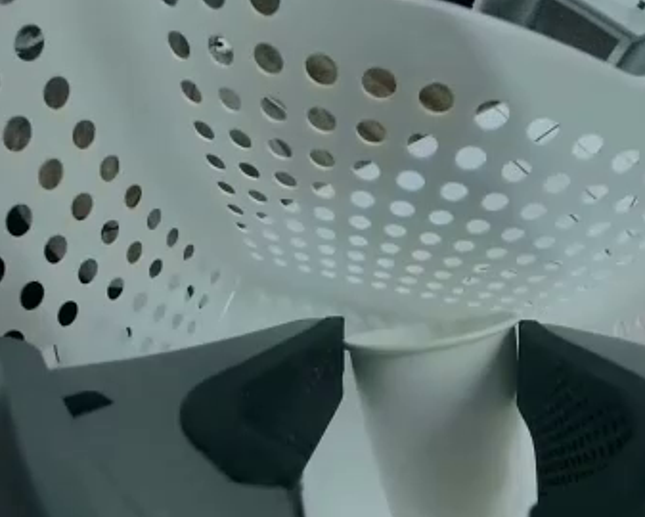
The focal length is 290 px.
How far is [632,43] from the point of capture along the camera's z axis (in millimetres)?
547

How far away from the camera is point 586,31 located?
44.57 inches

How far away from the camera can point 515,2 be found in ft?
4.778

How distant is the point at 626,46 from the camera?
1.899 feet

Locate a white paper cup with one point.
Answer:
(431, 431)

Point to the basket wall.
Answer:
[385, 173]

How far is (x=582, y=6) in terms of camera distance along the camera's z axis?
2.084ft

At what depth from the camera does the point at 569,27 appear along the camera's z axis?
122.9 cm
